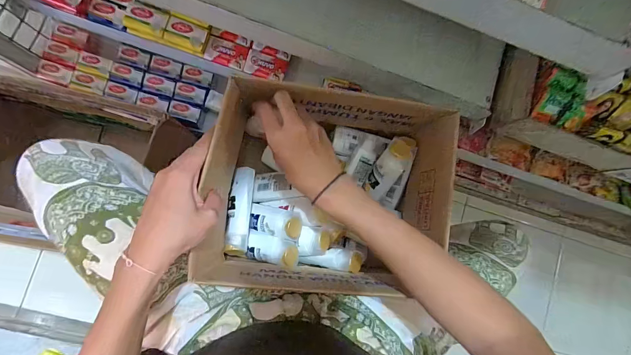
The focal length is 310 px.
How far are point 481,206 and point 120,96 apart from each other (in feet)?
4.069

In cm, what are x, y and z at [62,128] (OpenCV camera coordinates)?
(-66.3, -12.9, 83.6)

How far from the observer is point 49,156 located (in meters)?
0.445

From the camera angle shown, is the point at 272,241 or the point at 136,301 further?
the point at 272,241

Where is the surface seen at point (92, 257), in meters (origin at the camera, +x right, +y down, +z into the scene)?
(-0.287, 0.103, 0.407)

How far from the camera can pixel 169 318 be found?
39.1 cm

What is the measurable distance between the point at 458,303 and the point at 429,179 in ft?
0.567

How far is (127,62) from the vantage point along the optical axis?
2.700 ft

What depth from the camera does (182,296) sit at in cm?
40.0

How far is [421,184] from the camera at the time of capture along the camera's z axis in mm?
435

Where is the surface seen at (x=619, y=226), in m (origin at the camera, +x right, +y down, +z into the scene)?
(1.035, 0.166, 1.048)

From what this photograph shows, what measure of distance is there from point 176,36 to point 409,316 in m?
0.659

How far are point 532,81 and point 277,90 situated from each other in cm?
41.0

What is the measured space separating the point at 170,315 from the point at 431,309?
0.311 meters

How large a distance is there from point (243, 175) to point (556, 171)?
2.370ft

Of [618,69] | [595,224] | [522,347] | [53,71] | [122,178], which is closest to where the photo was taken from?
[522,347]

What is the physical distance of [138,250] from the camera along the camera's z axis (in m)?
0.283

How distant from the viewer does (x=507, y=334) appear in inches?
10.16

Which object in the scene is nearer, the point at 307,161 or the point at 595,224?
the point at 307,161

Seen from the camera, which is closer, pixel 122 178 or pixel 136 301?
pixel 136 301

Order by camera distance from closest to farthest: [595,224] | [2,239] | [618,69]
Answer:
[618,69] → [2,239] → [595,224]

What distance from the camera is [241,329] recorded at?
1.255ft

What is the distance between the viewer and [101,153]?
1.622ft
